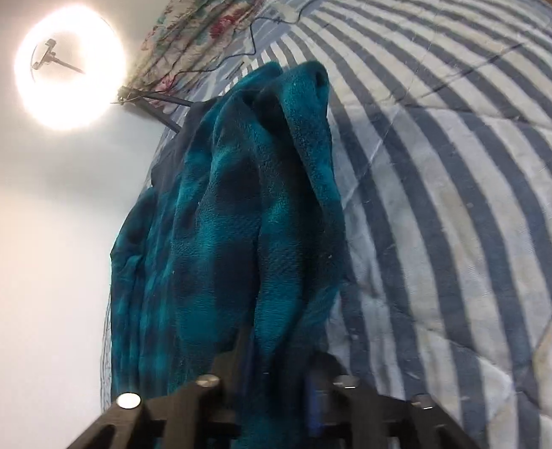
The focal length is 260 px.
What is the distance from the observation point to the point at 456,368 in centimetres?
6.9

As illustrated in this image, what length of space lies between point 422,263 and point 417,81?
4.70 inches

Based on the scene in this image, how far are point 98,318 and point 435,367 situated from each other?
0.766 metres

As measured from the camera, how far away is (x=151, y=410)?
0.059 m

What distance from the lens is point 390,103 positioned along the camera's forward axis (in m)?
0.144

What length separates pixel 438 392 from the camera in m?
0.069

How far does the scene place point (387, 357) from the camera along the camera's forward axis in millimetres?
91

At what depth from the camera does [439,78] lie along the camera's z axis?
121mm

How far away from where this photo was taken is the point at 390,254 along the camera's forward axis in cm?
11.1

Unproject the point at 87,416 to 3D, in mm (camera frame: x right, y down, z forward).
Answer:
(-487, 466, 396)

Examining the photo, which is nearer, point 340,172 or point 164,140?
point 340,172

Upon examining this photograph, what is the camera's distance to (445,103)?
114 millimetres

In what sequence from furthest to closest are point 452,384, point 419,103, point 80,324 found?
point 80,324 → point 419,103 → point 452,384

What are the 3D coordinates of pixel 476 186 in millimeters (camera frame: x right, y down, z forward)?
(90, -21, 91)

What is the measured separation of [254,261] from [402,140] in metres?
0.102

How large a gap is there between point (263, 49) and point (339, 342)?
1.693 feet

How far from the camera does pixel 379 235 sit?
11.8 centimetres

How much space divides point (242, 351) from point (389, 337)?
0.200 feet

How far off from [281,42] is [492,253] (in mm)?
447

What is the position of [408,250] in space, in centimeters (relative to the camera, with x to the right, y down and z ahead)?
(5.9, 1.0, 10.5)

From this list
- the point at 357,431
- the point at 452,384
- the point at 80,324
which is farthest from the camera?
the point at 80,324

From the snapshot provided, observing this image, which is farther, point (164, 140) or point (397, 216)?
point (164, 140)

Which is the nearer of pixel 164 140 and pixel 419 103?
pixel 419 103
